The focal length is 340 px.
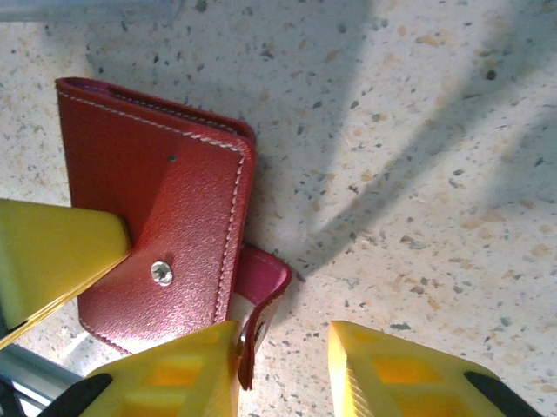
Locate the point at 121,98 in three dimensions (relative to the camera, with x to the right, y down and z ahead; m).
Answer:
(-0.051, -0.037, 0.109)

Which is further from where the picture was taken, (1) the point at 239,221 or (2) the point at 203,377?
(1) the point at 239,221

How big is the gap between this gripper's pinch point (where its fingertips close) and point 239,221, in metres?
0.035

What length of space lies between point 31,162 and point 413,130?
0.163m

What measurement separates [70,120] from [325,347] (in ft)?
0.376

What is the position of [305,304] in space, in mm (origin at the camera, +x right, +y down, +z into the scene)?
(9, 31, 116)

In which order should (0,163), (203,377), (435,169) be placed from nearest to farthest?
(203,377) < (435,169) < (0,163)

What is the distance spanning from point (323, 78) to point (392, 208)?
3.9cm

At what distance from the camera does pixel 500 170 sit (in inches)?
3.08

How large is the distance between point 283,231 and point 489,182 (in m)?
0.058

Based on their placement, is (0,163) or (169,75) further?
(0,163)

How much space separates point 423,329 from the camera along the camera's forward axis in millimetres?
100

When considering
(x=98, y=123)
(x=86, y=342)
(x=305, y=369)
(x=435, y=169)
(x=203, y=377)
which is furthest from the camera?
(x=86, y=342)

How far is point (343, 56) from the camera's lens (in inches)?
3.32

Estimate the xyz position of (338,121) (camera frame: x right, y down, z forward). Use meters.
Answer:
(0.015, -0.024, 0.090)

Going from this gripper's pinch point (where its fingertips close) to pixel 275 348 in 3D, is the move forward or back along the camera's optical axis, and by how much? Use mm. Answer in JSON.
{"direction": "forward", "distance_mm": 36}

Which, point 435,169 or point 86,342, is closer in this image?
point 435,169

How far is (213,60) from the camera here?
0.326 ft

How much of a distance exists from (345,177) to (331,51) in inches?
1.29

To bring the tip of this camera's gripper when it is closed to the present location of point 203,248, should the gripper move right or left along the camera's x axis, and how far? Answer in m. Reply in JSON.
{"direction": "left", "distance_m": 0.025}

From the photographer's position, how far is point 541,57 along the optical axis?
0.225 feet

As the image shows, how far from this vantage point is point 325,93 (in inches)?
3.51

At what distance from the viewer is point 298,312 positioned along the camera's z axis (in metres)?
0.118

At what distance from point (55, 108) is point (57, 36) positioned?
2.7 cm

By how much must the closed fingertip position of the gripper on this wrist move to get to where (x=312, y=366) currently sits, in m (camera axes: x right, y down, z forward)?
(0.011, 0.022, 0.031)

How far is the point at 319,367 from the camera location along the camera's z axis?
123 mm

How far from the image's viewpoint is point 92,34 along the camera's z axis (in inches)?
4.52
